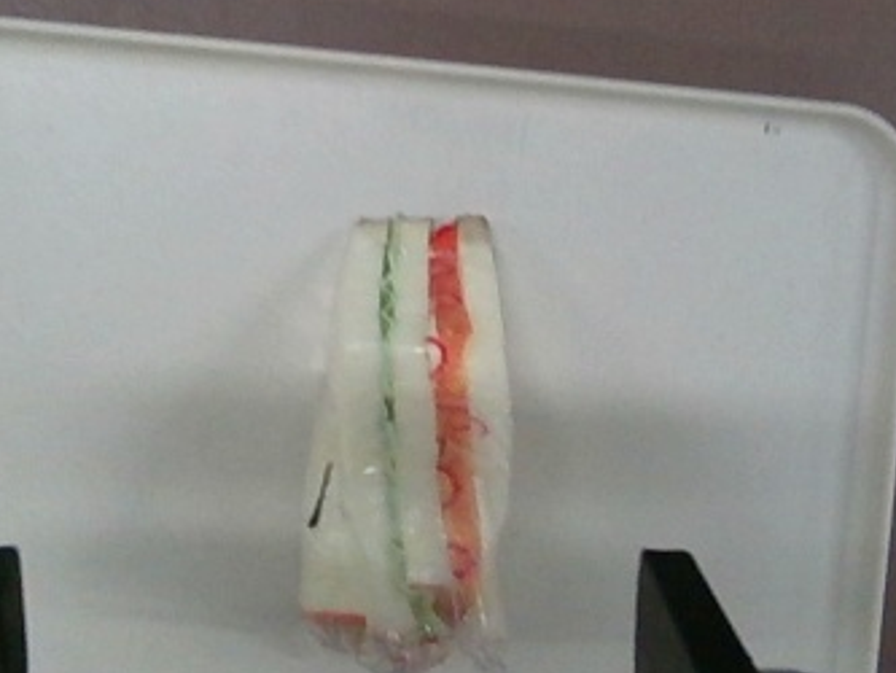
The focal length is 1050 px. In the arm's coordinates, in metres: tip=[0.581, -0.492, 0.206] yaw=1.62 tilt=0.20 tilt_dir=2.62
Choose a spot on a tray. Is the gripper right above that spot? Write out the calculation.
Tray: at (6, 273)
Going straight down, the gripper lands at: (317, 384)
Error right in the image ≈ -0.102 m
Error up in the image ≈ 0.040 m
Image right, in the arm's axes = (cos(yaw), sin(yaw)) = (cos(1.62), sin(1.62)) = (-0.049, 0.999)
Image up, in the arm's axes = (-sin(yaw), cos(yaw)) = (-0.999, -0.049)
Move = error right * image right + error up * image up = -0.102 * (-0.049, 0.999) + 0.040 * (-0.999, -0.049) = (-0.035, -0.104) m
New position = tip + move = (0.581, -0.492) + (-0.035, -0.104) = (0.546, -0.596) m
Distance to move = sqrt((-0.035)^2 + (-0.104)^2) = 0.110 m
Lined up (within 0.02 m)? 0.110 >= 0.02, so no
